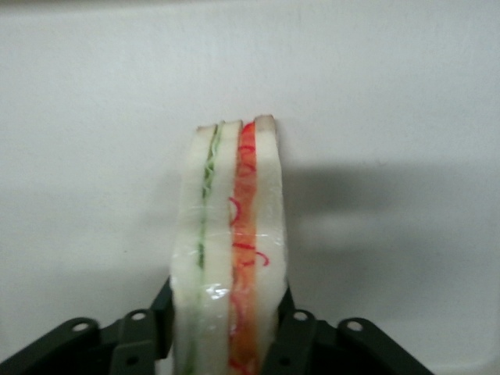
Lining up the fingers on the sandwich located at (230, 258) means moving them 0.003 m to the right and 0.029 m up.
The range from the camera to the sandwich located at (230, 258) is 0.130 m.
